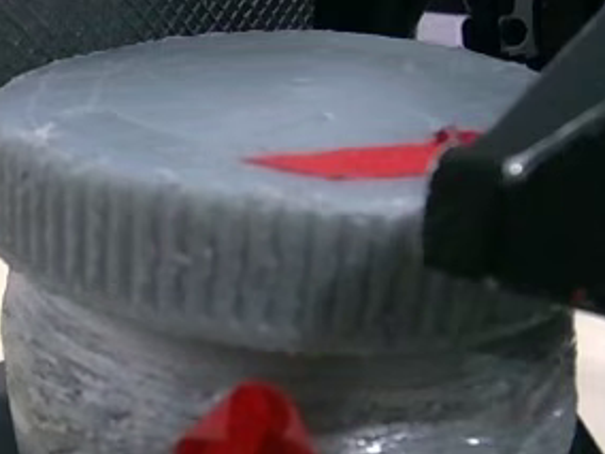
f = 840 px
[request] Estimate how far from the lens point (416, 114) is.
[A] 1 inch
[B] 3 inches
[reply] B
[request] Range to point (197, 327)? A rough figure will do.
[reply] 2 inches.
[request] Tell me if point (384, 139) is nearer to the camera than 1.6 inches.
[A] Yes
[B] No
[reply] B
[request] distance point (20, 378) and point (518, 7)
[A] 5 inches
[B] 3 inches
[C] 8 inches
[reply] B
